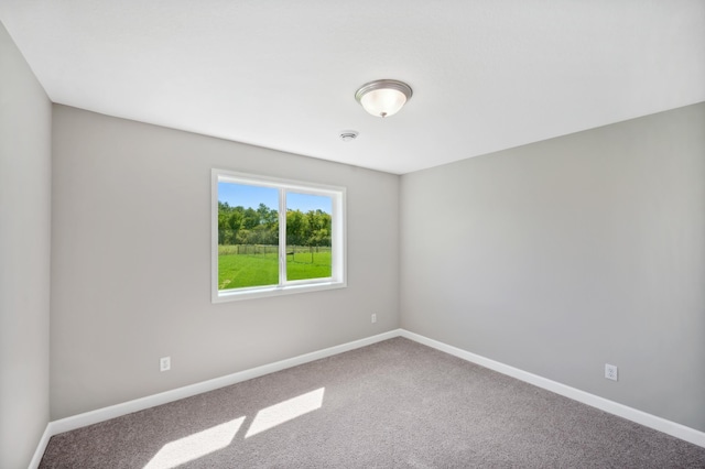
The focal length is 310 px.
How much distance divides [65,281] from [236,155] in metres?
1.67

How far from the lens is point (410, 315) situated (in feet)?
14.3

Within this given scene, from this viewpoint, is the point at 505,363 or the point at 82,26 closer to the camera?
the point at 82,26

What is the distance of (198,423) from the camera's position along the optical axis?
235cm

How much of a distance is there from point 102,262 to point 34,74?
50.9 inches

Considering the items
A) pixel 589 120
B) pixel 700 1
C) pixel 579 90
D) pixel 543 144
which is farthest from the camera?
pixel 543 144

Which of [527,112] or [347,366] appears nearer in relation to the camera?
[527,112]

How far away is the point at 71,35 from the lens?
1501 millimetres

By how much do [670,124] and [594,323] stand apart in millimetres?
1642

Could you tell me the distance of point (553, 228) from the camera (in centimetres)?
292

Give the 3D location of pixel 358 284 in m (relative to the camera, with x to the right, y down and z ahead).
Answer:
(0.08, 0.66, 4.04)

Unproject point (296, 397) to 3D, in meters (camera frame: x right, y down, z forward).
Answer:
(-0.49, 1.45, 2.73)

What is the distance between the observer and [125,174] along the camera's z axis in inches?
97.4

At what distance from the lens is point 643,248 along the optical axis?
2.40 metres

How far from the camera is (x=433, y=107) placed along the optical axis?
7.47 feet

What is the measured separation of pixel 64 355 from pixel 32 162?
4.52 ft

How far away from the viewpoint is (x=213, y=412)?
8.21 feet

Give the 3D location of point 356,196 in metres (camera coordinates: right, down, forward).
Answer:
(0.05, -0.50, 4.02)

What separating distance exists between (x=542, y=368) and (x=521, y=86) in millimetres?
2563

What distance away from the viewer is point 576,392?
8.91ft

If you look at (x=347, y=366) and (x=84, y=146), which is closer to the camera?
(x=84, y=146)

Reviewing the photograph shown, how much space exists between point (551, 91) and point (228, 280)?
3.13m

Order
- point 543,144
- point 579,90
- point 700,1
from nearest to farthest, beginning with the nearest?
point 700,1 < point 579,90 < point 543,144
